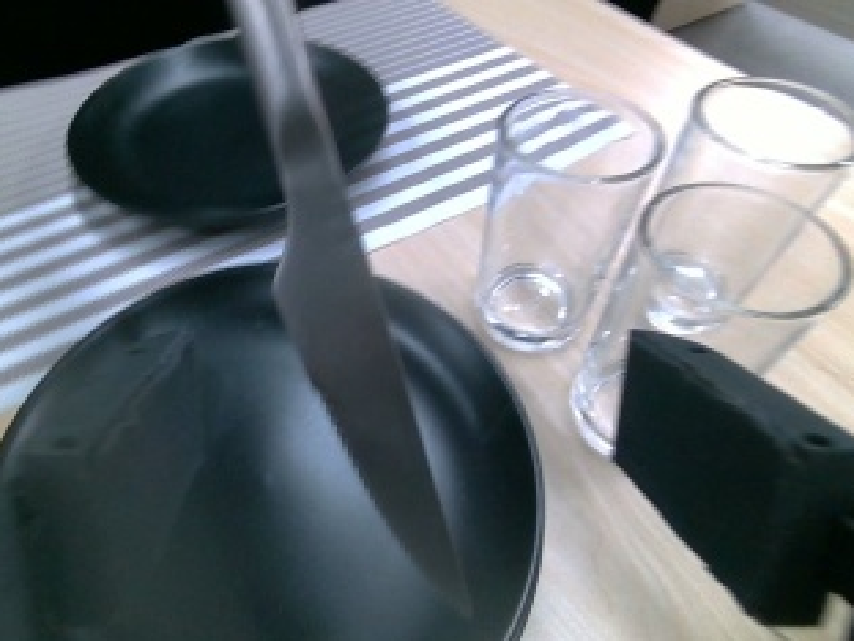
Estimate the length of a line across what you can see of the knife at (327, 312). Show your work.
Actual span ≈ 2.1 cm
Opposite edges: (285, 325), (382, 296)
Apparent span = sqrt((382 - 285)^2 + (325 - 296)^2) = 101 px
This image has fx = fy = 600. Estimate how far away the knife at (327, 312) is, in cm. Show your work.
Depth = focal length * actual span / apparent span = 600 * 2.1 / 101 = 12.5 cm
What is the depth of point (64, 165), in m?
0.41
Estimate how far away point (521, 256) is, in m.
0.25
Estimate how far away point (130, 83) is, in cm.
43.2
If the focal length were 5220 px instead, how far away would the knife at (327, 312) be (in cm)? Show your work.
Depth = focal length * actual span / apparent span = 5220 * 2.1 / 101 = 108.5 cm
